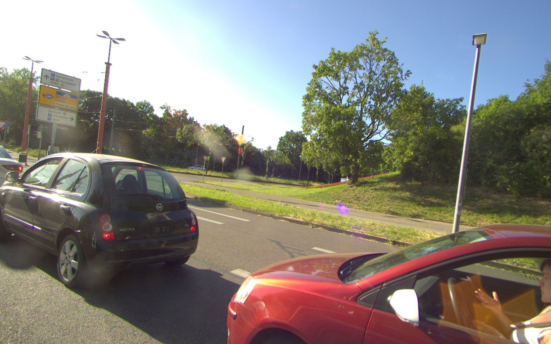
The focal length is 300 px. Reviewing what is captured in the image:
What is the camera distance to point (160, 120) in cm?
7410

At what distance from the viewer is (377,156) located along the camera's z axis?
20.3m

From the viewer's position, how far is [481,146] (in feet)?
62.5

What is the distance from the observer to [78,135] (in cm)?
6379

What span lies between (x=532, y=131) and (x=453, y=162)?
466 centimetres

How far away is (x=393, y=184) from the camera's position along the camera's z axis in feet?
72.5

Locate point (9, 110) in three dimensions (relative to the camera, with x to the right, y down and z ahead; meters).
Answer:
(-58.02, -12.90, 66.62)

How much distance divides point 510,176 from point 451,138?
171 inches

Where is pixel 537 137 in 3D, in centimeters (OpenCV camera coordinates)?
(1503, -188, 1713)

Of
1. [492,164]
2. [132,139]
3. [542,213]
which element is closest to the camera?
[542,213]

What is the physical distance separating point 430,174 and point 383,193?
331cm

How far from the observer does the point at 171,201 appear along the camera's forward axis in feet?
13.7

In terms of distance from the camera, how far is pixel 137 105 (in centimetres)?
7377

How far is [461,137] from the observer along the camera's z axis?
20784 millimetres

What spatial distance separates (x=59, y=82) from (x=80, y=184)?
68.1 ft

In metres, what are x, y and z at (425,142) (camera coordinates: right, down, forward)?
(11.21, -2.13, 22.42)

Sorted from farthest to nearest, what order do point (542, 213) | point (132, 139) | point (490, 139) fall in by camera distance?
1. point (132, 139)
2. point (490, 139)
3. point (542, 213)

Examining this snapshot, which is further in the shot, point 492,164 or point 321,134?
point 321,134

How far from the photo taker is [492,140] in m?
18.9

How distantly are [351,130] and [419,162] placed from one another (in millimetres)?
5228

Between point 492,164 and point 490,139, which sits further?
point 490,139

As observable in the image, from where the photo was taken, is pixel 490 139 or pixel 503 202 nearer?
pixel 503 202

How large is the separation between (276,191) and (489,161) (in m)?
17.4
